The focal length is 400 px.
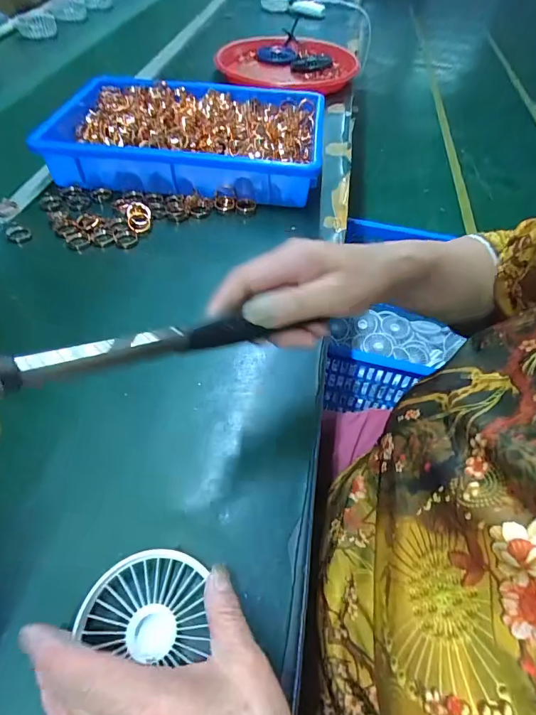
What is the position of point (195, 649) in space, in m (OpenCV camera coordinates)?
(-0.044, 0.177, 0.241)

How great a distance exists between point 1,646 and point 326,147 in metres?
0.683

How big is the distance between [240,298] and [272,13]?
1.136 metres

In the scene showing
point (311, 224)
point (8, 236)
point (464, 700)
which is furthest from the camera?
point (311, 224)

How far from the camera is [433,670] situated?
17.8 cm

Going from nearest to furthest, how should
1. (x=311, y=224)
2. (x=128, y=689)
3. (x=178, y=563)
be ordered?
1. (x=128, y=689)
2. (x=178, y=563)
3. (x=311, y=224)

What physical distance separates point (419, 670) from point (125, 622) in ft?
0.559

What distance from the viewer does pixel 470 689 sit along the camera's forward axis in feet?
0.540

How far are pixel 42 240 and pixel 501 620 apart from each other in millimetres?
523

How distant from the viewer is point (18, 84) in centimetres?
90.8

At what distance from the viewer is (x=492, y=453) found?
19.3 centimetres

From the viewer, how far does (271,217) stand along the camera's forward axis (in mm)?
527

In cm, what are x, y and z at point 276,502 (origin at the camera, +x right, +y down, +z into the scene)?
(0.6, 10.9, 30.0)

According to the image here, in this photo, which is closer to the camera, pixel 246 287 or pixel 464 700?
pixel 464 700

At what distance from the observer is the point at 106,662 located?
0.195m

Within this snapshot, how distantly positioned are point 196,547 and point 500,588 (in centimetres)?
19.0

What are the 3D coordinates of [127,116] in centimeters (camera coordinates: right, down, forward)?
(-18.9, -32.4, 53.5)

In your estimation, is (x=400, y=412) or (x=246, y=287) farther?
(x=400, y=412)

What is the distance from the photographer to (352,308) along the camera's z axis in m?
0.257

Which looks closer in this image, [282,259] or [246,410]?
[282,259]

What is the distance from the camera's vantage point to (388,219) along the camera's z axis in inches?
81.71

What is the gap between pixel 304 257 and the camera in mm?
242
